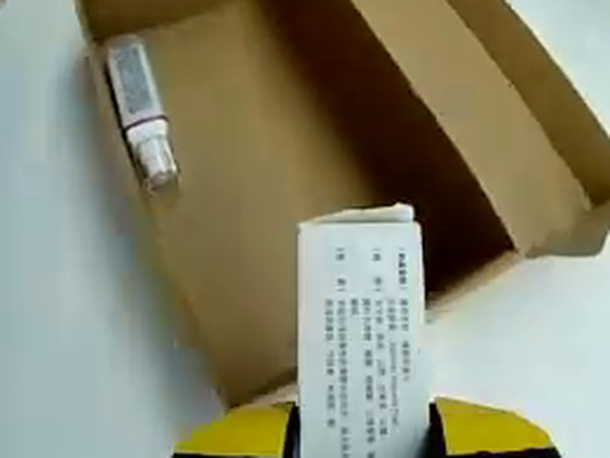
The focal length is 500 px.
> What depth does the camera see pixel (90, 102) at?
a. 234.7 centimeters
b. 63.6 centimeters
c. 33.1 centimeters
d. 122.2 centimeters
c
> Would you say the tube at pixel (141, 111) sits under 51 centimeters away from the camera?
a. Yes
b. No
a
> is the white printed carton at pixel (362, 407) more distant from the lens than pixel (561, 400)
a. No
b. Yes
a
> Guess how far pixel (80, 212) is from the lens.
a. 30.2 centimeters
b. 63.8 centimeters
a
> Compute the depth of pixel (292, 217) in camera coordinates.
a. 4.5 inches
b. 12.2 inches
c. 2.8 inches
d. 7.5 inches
b
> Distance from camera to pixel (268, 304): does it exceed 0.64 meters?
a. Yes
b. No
b
